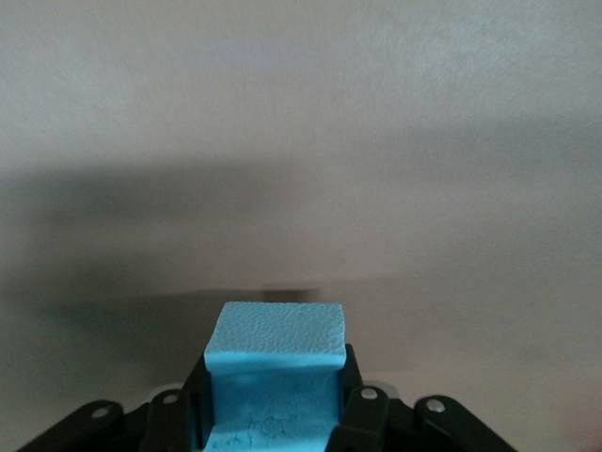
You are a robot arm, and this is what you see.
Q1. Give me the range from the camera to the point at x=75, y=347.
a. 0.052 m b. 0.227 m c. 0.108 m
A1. b

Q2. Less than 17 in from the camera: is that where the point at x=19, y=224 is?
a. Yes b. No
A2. a

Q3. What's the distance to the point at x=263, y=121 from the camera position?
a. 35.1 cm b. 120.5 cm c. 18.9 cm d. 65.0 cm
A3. c

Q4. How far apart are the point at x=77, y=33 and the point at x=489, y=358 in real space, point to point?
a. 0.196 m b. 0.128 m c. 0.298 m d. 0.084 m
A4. c

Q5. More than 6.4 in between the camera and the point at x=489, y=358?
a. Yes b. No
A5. a

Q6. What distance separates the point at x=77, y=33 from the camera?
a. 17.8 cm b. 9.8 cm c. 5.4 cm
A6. a

